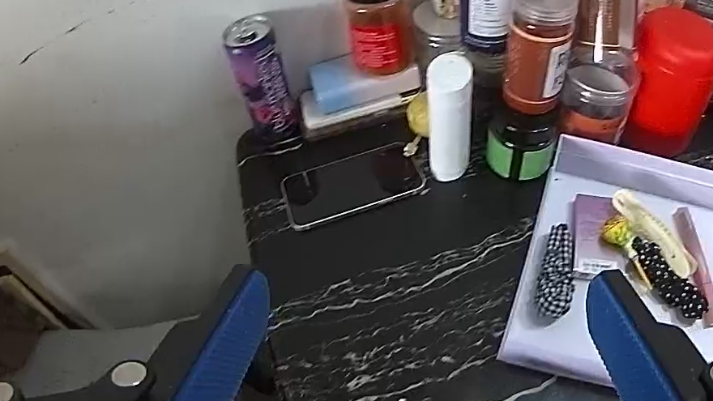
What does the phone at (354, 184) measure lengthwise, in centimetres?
close to 14.5cm
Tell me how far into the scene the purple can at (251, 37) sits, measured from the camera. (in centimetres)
Its depth is about 47.6cm.
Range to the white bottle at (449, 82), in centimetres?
43.6cm or so.
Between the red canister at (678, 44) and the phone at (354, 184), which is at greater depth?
The phone, I'd say.
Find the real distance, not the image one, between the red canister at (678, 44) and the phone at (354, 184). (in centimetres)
approx 35.9cm
